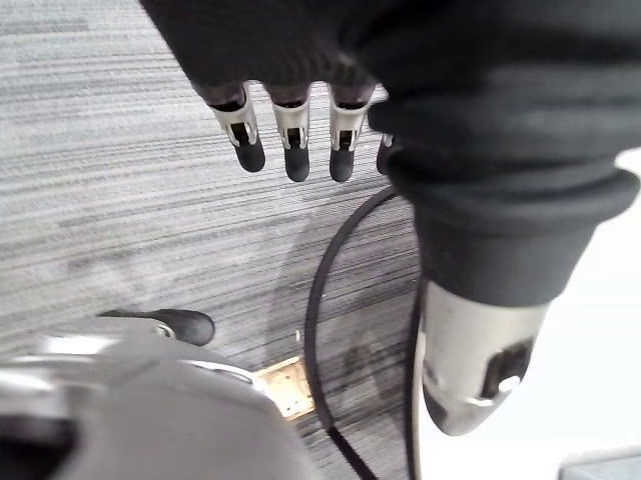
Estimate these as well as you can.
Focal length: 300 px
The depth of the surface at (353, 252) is 24.5 inches.
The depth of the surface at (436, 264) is 2.7 inches.
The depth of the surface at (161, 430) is 5.6 inches.
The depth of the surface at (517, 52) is 1.6 inches.
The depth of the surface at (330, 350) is 24.3 inches.
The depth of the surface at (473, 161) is 2.0 inches.
